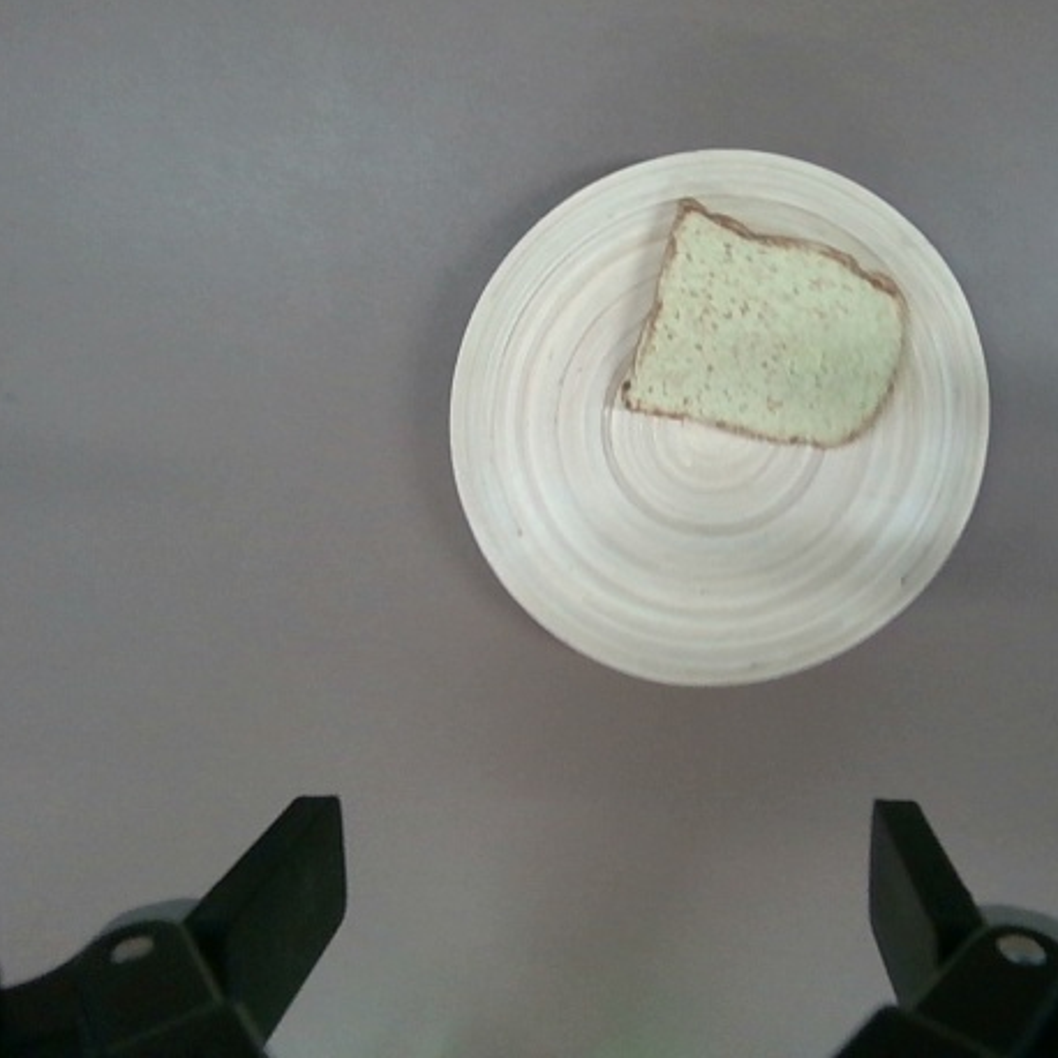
How broad is the plate?
Answer: Approx. 30.0 cm.
Can the hand, opened 6 cm, get around the bread? (Y/N)
Answer: N.
Distance between the plate at (x=694, y=555) and the bread at (x=772, y=340) please
Answer: Approx. 13.9 cm.
How far from the camera would you say the plate is?
Answer: Approx. 54.7 cm.
